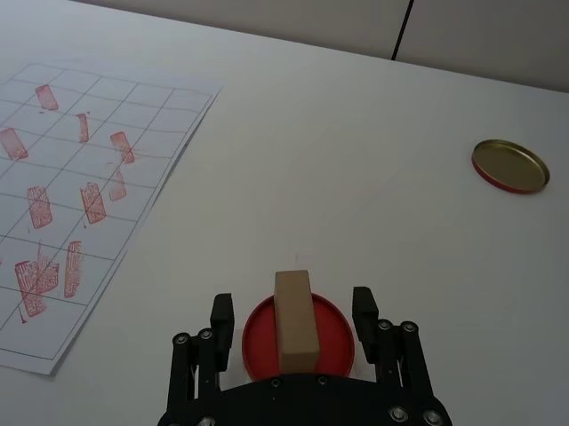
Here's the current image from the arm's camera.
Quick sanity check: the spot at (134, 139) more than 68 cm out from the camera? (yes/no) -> no
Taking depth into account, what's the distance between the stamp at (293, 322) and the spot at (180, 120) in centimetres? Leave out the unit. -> 22.7
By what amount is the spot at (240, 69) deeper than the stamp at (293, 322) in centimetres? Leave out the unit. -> 20.4
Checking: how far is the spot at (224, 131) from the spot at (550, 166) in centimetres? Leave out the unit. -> 29.9
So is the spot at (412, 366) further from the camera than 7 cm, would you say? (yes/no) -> yes
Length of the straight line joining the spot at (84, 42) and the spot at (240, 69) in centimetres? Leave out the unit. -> 17.8
